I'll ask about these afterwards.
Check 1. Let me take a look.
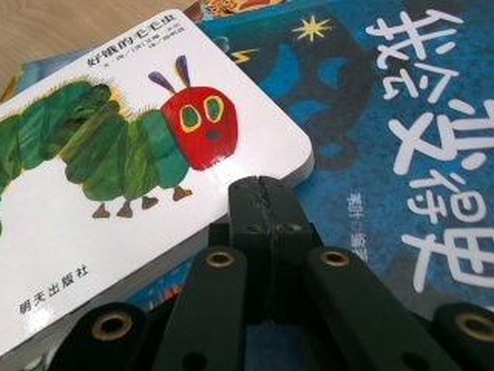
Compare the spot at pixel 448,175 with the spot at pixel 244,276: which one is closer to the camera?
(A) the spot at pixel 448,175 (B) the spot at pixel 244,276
B
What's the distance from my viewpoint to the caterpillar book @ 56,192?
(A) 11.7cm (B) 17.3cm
A
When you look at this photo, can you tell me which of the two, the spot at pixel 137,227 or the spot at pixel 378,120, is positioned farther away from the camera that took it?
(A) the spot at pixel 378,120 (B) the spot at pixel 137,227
A
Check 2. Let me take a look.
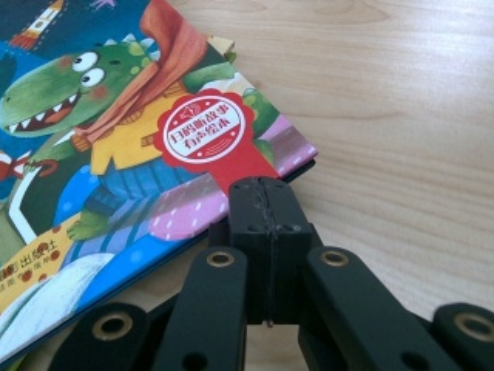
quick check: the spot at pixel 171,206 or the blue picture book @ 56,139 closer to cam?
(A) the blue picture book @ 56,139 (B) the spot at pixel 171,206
B
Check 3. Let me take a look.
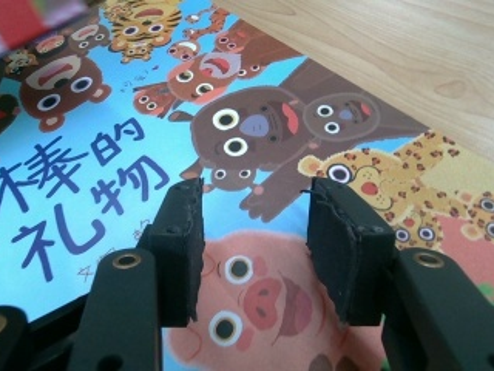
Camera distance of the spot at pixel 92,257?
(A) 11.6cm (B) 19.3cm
A
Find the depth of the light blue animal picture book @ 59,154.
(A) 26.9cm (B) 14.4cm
B
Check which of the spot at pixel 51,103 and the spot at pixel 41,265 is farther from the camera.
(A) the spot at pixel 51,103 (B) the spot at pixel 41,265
A
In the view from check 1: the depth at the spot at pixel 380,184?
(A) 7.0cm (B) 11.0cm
B
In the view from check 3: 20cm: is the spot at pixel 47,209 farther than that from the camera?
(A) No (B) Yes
A
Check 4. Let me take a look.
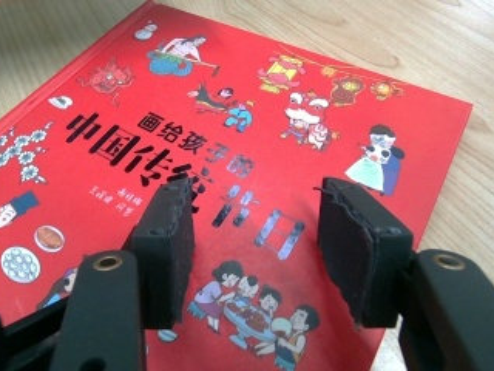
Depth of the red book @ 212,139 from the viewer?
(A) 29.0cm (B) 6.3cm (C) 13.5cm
C
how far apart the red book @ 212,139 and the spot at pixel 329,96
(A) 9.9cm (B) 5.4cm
B
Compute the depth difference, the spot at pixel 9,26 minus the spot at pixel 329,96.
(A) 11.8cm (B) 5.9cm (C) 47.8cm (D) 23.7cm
B
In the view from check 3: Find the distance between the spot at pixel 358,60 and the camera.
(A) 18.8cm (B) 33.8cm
A
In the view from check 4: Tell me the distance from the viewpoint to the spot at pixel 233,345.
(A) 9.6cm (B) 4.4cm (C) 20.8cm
A
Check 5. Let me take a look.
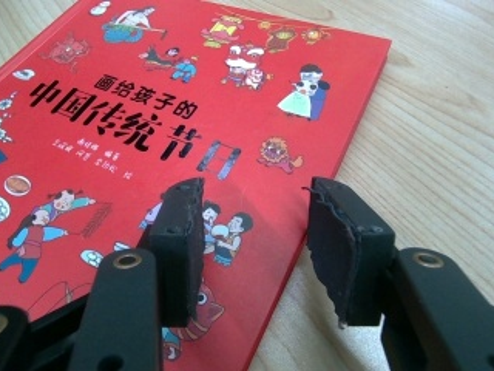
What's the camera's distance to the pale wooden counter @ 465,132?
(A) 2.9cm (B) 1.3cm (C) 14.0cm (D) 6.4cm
C
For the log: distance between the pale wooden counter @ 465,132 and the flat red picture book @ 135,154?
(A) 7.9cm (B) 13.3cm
B
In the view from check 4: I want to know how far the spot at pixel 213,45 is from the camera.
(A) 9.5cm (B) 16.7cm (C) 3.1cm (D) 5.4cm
B
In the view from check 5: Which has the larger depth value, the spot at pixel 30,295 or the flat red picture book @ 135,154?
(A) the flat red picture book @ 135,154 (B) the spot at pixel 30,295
A
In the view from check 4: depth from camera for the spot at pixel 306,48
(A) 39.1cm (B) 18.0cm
B
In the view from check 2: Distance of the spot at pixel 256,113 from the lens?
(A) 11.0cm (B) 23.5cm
A
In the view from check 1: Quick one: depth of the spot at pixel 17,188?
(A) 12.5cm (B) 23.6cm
A
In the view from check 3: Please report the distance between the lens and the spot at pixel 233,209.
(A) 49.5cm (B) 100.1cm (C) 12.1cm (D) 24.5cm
C
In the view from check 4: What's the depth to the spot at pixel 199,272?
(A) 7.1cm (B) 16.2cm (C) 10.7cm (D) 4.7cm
C
